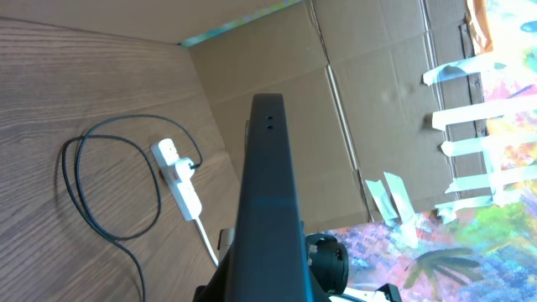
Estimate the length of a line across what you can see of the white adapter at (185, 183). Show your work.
Actual span: about 20.5 cm
Endpoints: (164, 139), (199, 213)
Span in pixels = sqrt((199 - 164)^2 + (213 - 139)^2) = 82 px
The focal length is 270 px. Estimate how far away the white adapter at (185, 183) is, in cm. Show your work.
Distance = focal length * actual span / span in pixels = 270 * 20.5 / 82 = 67.5 cm
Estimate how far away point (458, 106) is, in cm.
87.0
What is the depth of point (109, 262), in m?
0.448
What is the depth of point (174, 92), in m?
0.787
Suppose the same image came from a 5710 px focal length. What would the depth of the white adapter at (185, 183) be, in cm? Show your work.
Distance = focal length * actual span / span in pixels = 5710 * 20.5 / 82 = 1427.5 cm
